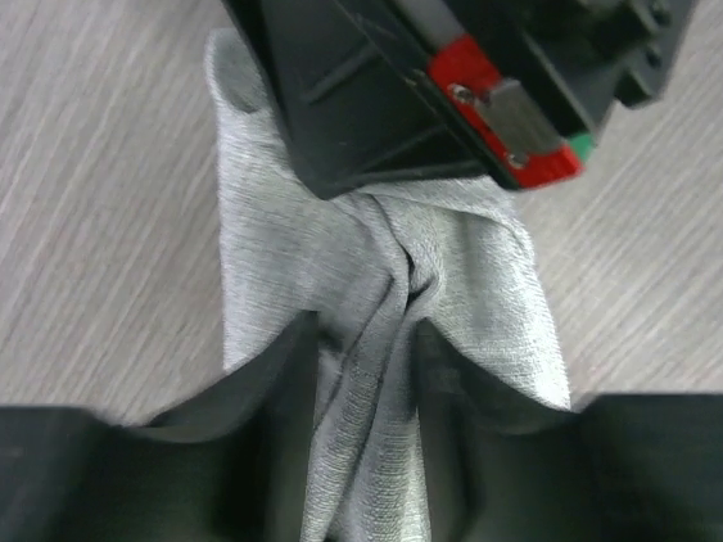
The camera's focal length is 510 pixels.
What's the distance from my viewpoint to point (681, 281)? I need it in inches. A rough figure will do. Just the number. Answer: 6
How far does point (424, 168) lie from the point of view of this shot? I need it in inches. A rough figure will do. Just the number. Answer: 4
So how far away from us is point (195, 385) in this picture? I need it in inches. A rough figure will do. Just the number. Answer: 7
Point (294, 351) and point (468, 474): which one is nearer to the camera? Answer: point (468, 474)
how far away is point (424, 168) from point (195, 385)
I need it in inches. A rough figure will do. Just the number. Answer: 5
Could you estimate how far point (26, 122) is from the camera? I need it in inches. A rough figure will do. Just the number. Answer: 6
